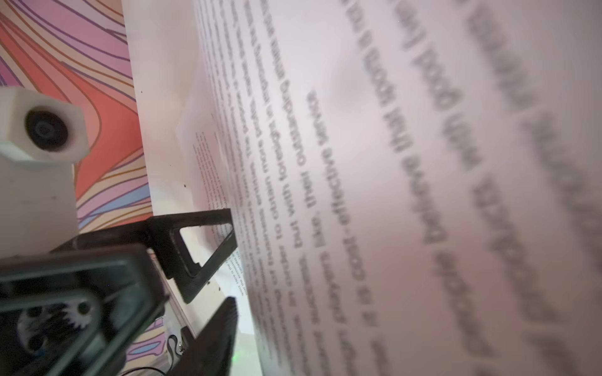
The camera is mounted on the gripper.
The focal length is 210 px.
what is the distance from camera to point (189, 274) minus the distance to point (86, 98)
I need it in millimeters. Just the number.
-205
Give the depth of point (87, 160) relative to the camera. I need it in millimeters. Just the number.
390
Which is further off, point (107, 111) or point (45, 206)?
point (107, 111)
